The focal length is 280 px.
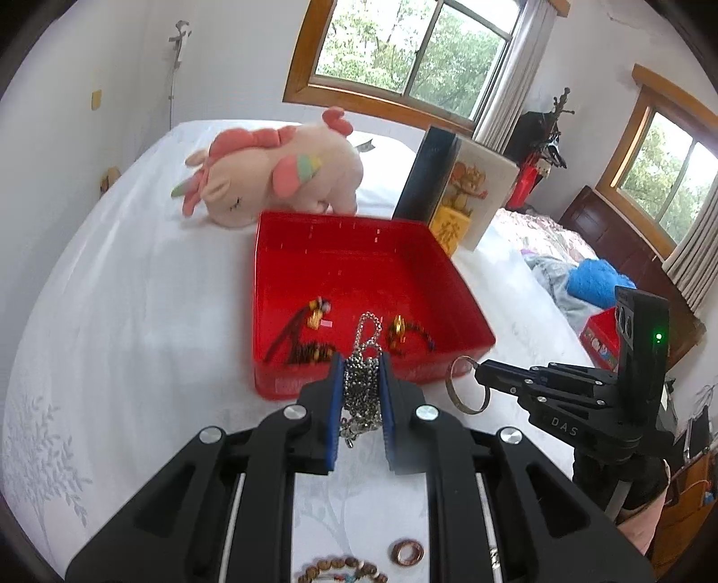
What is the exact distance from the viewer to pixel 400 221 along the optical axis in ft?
1.334

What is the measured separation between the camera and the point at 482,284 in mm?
468

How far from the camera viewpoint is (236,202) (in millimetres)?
347

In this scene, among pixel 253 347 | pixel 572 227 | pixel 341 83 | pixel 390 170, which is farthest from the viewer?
pixel 572 227

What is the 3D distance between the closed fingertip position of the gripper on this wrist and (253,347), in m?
0.111

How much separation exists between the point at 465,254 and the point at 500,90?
195.6cm

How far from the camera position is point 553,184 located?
7.059ft

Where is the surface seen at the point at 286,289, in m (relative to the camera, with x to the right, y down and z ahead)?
(-0.094, -0.006, 0.343)

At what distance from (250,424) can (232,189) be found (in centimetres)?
29.2

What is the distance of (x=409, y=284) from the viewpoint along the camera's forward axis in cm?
41.2

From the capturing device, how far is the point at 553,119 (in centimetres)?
158.2

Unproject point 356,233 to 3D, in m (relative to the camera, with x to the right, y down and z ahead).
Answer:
(-0.005, -0.091, 0.403)

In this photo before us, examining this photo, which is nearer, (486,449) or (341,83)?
(486,449)

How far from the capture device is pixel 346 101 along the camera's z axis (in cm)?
148.9

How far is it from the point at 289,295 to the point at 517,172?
0.455 metres

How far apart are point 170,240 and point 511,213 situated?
7.357ft

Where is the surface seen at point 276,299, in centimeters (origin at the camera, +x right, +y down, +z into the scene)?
(-10.3, 0.6, 32.7)

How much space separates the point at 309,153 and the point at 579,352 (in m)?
0.615

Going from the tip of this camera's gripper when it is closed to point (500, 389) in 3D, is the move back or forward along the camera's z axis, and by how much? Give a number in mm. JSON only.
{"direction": "forward", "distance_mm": 60}

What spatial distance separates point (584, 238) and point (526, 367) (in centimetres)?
260.4

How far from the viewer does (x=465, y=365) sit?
0.943 ft

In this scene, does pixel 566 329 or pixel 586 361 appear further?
pixel 566 329

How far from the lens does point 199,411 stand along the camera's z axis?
0.210m

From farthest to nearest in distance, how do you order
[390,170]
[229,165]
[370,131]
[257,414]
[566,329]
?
1. [370,131]
2. [390,170]
3. [566,329]
4. [229,165]
5. [257,414]

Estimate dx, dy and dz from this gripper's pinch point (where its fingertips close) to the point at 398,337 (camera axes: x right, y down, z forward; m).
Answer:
(0.047, 0.017, 0.200)

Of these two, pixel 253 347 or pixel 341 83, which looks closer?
pixel 253 347

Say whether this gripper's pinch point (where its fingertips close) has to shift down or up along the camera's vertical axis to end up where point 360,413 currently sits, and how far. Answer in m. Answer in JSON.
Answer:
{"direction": "down", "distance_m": 0.020}
